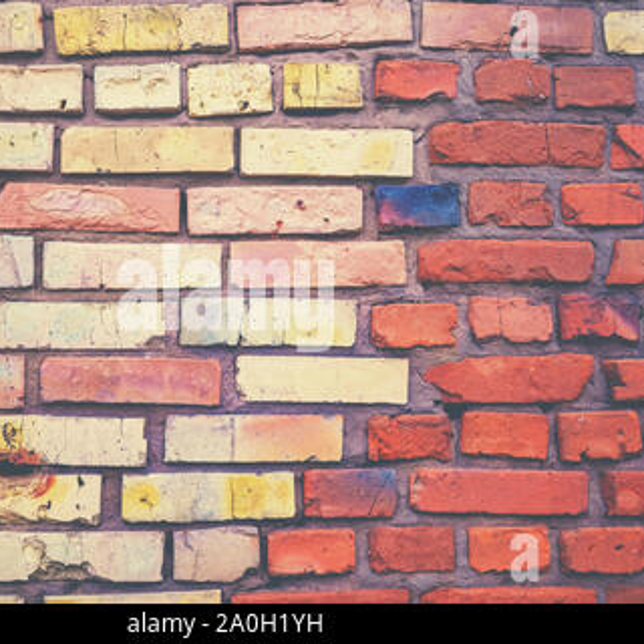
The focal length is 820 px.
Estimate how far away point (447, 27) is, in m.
1.17
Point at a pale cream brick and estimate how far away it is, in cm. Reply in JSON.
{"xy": [73, 556], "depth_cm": 114.3}
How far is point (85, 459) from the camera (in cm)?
114.4
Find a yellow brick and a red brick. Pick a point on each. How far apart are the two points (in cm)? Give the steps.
Yellow brick: pixel (147, 149), depth ≈ 115.4 cm
Red brick: pixel (131, 381), depth ≈ 114.7 cm
Gap across the image ≈ 32.6 cm
Depth gap = 115.4 − 114.7 = 0.7 cm
Total distance = √(gap across the image² + depth gap²) = √(32.6² + 0.7²) = 32.6 cm
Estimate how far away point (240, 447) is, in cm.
115.2
